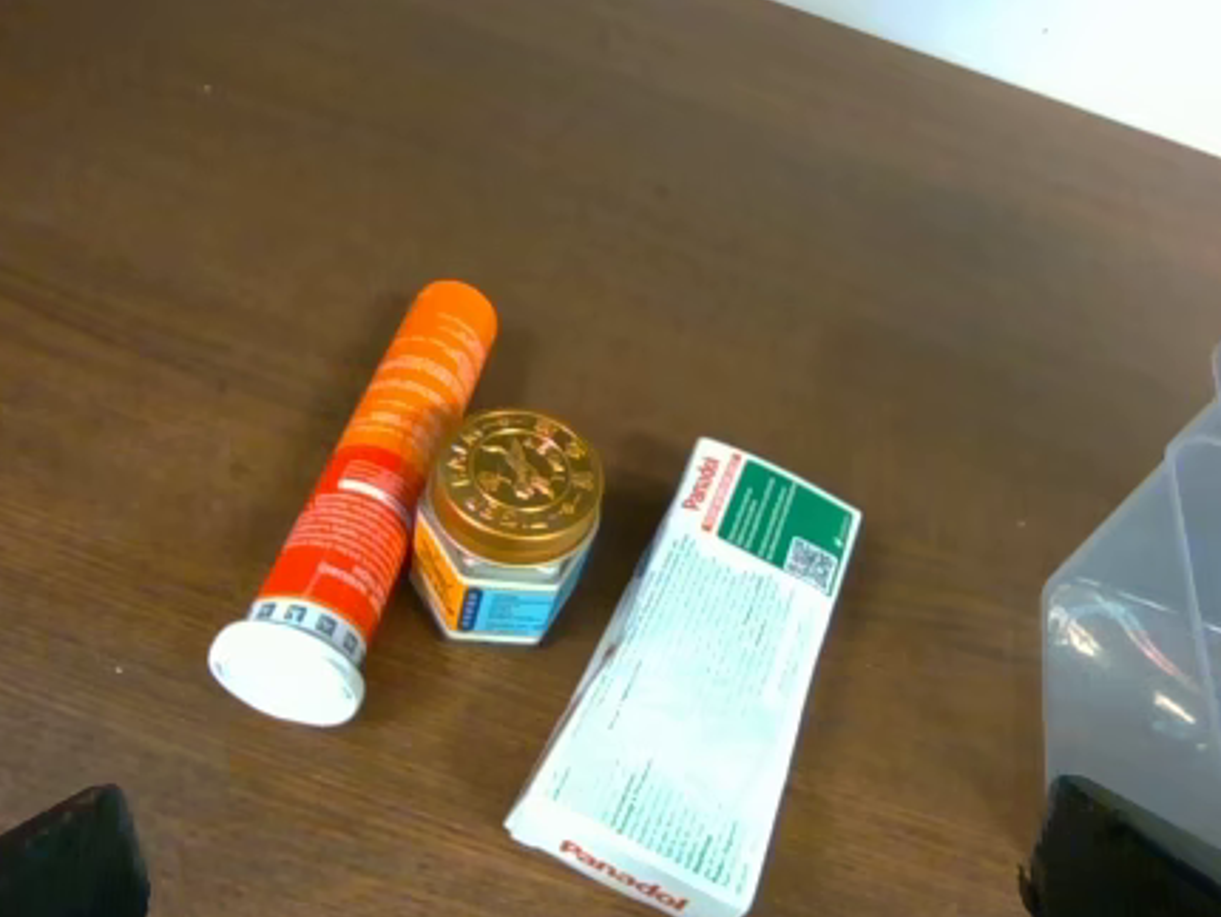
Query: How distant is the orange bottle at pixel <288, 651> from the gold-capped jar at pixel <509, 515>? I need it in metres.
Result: Close to 0.055 metres.
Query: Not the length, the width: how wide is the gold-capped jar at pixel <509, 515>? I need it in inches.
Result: 1.6 inches, roughly.
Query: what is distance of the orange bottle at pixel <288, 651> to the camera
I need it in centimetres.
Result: About 19.7 centimetres from the camera.
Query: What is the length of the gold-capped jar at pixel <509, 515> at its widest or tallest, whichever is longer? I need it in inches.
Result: 2.2 inches, roughly.
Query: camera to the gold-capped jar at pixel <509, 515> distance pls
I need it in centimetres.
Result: The gold-capped jar at pixel <509, 515> sits about 20.4 centimetres away.
